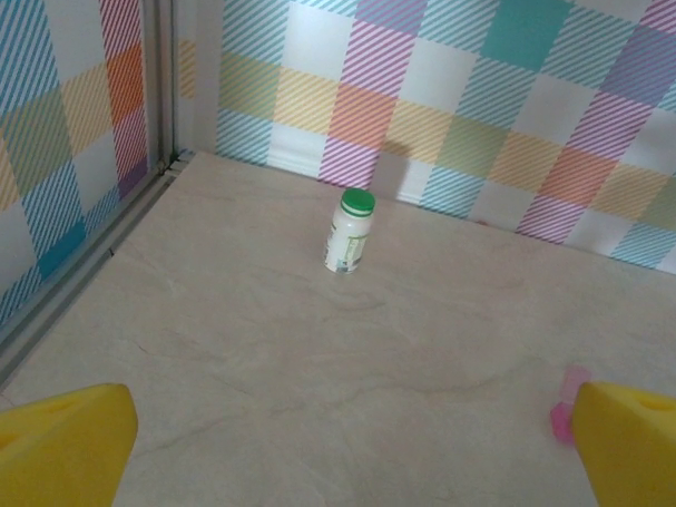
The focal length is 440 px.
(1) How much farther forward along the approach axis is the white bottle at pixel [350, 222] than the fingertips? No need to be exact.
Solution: 41 cm.
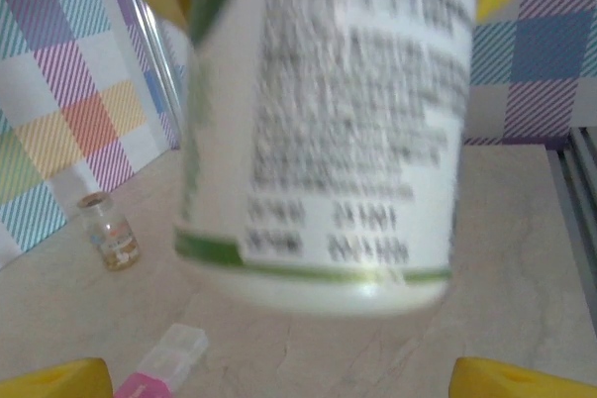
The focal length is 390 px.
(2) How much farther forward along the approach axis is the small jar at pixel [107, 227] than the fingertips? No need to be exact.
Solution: 36 cm.
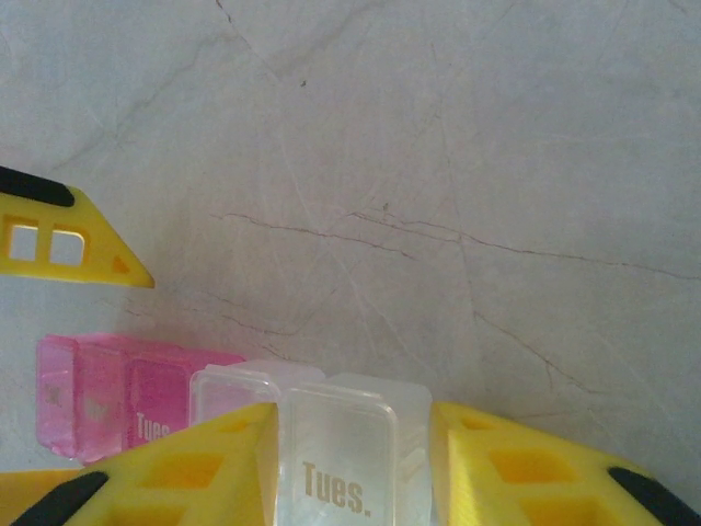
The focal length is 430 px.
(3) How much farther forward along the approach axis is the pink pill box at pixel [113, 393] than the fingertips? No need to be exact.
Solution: 3 cm.
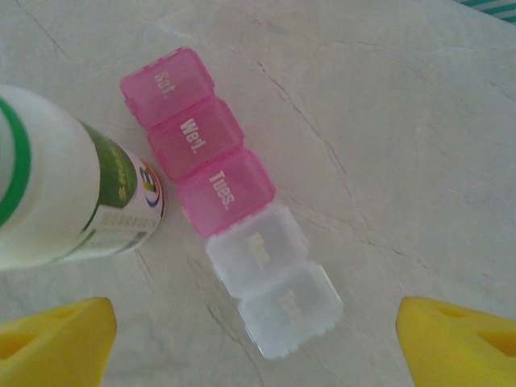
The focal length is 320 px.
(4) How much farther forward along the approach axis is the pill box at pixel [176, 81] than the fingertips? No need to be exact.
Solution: 9 cm.
